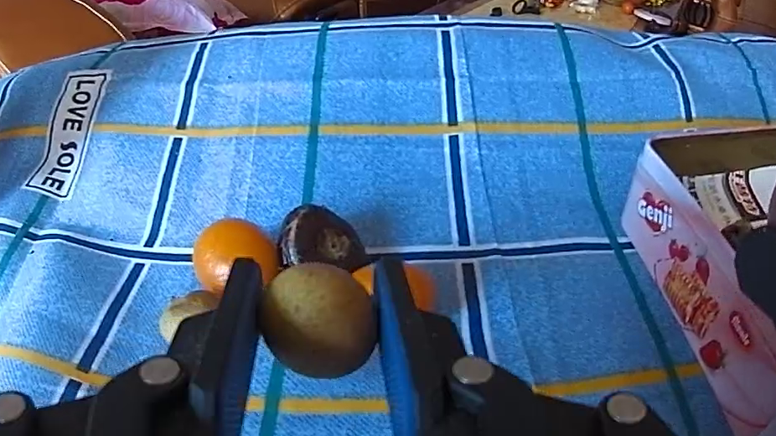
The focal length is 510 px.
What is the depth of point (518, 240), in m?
0.23
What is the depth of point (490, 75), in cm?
28.9
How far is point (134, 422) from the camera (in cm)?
6.4
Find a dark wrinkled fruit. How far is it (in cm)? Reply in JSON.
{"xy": [314, 235], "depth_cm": 21.0}
